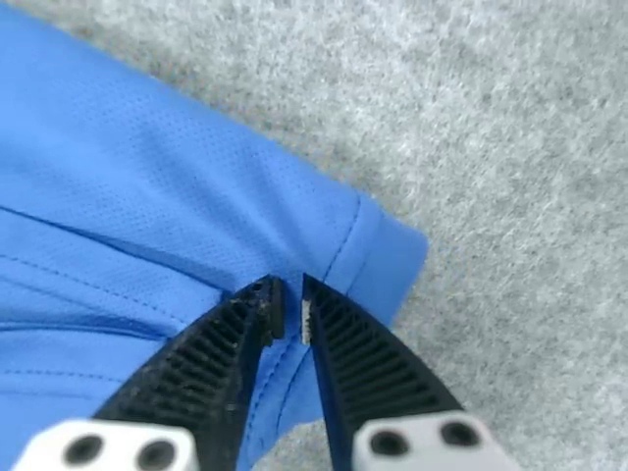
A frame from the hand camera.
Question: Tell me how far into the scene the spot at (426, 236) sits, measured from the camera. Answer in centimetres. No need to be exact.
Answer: approximately 13 cm

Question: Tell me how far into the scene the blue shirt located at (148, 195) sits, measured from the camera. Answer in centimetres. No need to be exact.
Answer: approximately 11 cm

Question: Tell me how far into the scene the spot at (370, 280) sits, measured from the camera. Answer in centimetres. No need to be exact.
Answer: approximately 13 cm

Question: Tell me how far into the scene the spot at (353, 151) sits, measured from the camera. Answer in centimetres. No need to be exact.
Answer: approximately 12 cm

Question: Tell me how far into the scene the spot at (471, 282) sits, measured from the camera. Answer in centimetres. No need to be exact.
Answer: approximately 13 cm

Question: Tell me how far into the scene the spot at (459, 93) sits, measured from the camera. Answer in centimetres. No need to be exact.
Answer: approximately 12 cm

